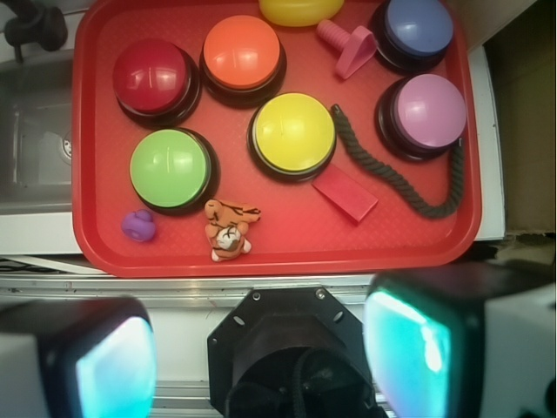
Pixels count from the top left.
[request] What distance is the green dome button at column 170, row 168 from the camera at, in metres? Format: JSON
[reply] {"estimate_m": 0.251}
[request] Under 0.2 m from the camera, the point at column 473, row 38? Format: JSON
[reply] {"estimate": false}
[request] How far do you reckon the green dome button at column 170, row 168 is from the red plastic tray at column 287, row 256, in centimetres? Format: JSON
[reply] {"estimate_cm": 13.6}
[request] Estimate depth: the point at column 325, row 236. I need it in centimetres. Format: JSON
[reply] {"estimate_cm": 28.5}
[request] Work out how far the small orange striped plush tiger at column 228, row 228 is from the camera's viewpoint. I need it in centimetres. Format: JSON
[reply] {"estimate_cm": 25.7}
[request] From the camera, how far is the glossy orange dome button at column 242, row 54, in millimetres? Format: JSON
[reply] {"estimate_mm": 261}
